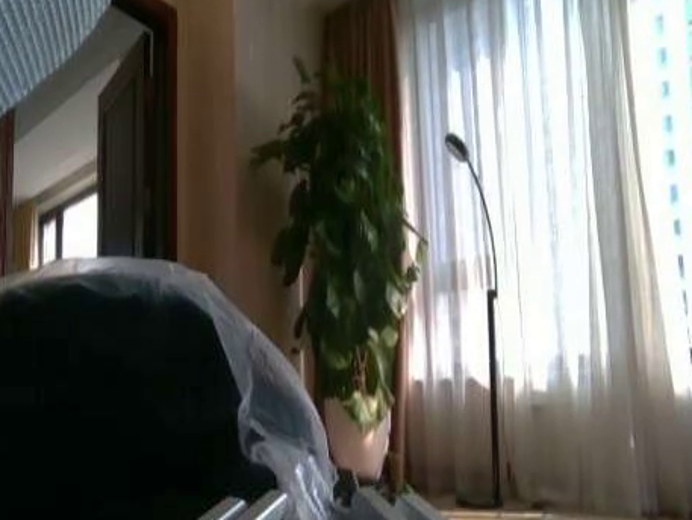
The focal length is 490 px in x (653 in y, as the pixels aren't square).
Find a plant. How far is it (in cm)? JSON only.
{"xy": [346, 226], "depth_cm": 227.0}
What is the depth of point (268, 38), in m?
2.75
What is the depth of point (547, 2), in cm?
250.6
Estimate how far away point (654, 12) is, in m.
2.32
